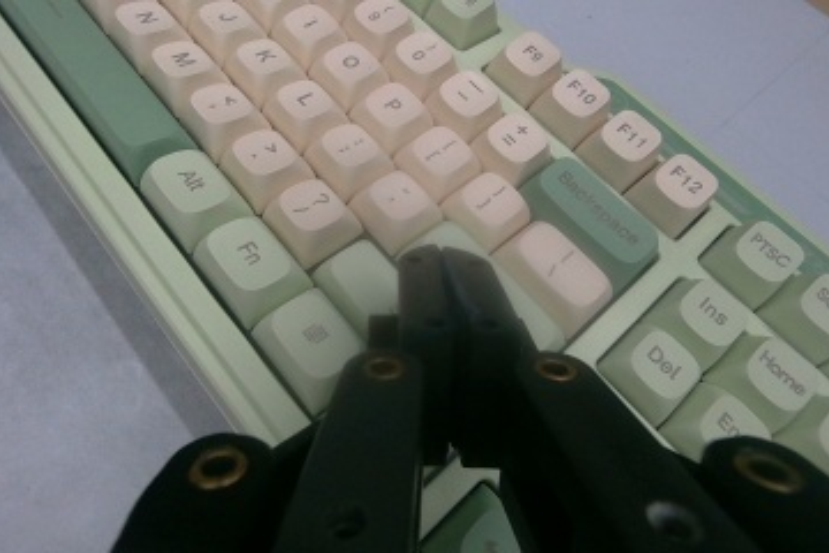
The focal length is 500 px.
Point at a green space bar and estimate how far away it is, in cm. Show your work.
Location: (127, 118)
Endpoints: (66, 95), (121, 53)
Size in pixels = √((121 - 66)² + (95 - 53)²) = 69 px
Real size ≈ 1.7 cm
Depth = focal length · real size / size in pixels = 500 · 1.7 / 69 = 12.3 cm
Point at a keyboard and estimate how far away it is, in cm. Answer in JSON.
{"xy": [279, 139], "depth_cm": 12.4}
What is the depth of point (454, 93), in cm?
13.8
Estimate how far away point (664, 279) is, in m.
0.13
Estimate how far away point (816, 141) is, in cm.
22.4
